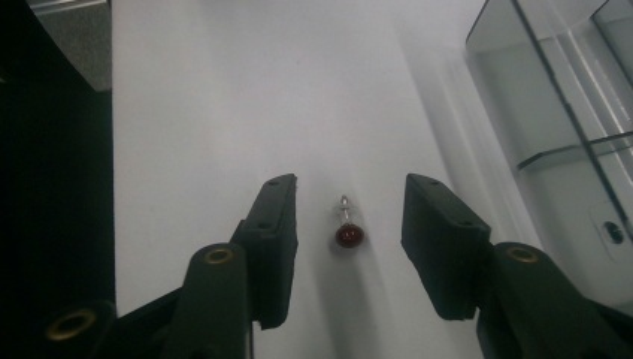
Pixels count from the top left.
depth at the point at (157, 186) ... 14.0 centimetres
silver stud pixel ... (347, 229)
